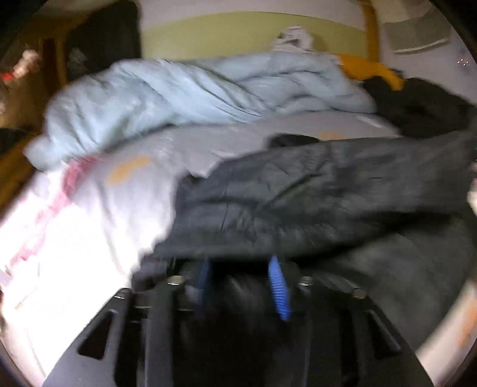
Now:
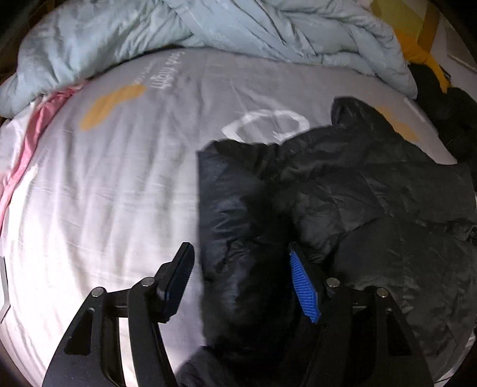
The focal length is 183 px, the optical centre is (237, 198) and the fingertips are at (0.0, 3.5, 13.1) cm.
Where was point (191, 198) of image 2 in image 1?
[175, 214]
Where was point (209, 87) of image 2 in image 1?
[193, 152]
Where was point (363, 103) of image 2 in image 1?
[291, 135]
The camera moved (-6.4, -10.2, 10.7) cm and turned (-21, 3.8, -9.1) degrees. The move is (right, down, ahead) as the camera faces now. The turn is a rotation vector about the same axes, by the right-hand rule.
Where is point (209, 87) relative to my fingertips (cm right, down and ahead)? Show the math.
Match in image 1: (193, 152)
Lens distortion: too large to triangulate
Depth ~ 25.7 cm
Right of the camera ~ -4.5 cm
Down from the camera ~ -18.2 cm
From the fingertips = (right, down, depth) - fingertips = (-4.5, -18.2, 25.7) - (0.0, 3.5, 13.1) = (-4.5, -21.7, 12.6) cm
Is that point where the fingertips would close? no
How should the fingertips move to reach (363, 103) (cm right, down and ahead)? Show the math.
Match in image 1: (291, 135)
Lens distortion: too large to triangulate
Depth ~ 17.7 cm
Right of the camera ~ 17.0 cm
Down from the camera ~ -12.8 cm
From the fingertips = (right, down, depth) - fingertips = (17.0, -12.8, 17.7) - (0.0, 3.5, 13.1) = (17.0, -16.3, 4.6) cm
Is that point where the fingertips would close? no
